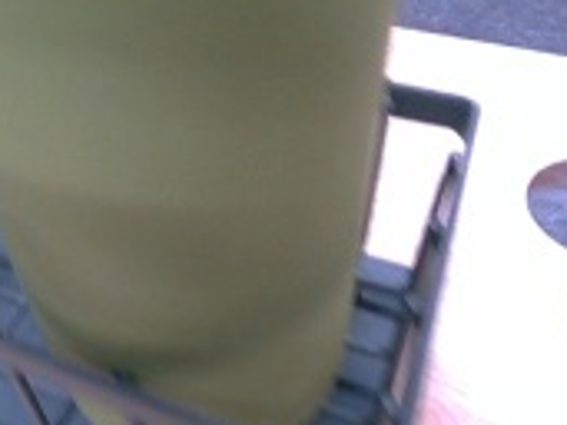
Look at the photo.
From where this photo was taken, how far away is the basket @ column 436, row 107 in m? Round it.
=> approximately 0.16 meters
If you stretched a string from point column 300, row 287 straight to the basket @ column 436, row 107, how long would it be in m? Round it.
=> approximately 0.06 meters
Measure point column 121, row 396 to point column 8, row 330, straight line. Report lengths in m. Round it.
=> approximately 0.08 meters
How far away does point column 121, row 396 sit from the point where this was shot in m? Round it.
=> approximately 0.12 meters
